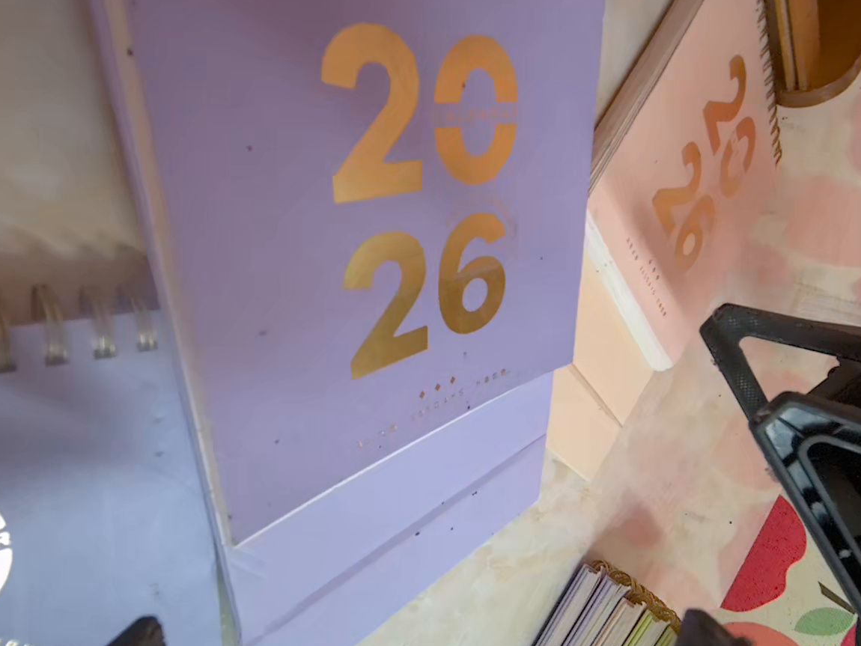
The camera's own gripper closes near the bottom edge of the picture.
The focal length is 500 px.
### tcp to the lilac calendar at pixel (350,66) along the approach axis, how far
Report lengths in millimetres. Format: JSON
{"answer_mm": 71}

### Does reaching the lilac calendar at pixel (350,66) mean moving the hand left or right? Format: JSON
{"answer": "left"}

